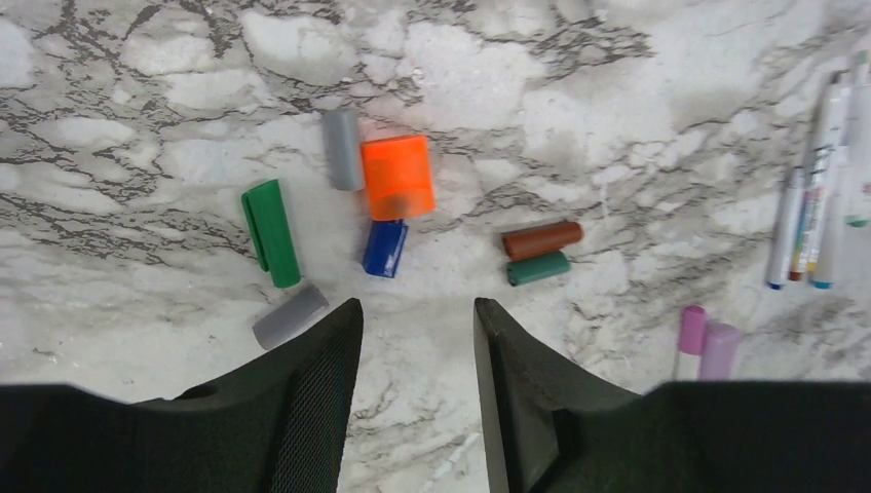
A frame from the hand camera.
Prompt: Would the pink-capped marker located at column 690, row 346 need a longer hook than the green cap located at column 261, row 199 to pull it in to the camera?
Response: yes

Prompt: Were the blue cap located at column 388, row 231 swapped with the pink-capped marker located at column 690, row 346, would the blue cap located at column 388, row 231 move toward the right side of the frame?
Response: yes

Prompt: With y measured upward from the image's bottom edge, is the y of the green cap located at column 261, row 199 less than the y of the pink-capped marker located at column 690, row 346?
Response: no

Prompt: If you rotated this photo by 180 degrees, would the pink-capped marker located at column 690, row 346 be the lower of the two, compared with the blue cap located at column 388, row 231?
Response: no

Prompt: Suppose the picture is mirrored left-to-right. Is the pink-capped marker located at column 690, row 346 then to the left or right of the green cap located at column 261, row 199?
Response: left

